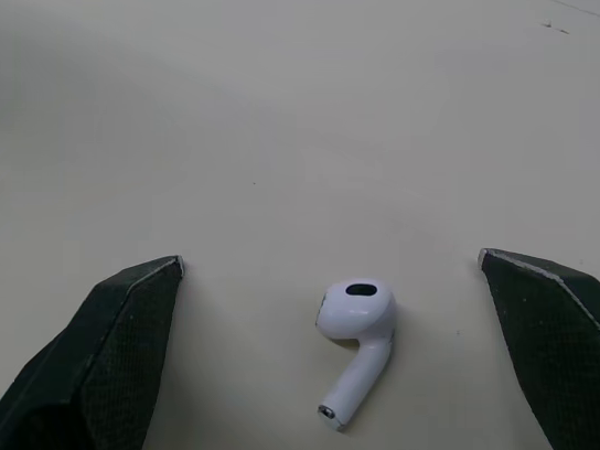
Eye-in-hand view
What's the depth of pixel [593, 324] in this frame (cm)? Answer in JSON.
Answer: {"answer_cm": 6.4}
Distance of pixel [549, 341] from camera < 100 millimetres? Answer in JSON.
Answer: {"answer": true}
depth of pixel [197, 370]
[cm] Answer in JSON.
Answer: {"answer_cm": 9.0}
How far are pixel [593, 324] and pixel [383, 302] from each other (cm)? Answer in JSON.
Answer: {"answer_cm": 3.8}
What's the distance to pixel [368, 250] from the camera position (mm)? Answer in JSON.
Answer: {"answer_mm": 105}
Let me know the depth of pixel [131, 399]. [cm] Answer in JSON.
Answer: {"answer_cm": 6.9}
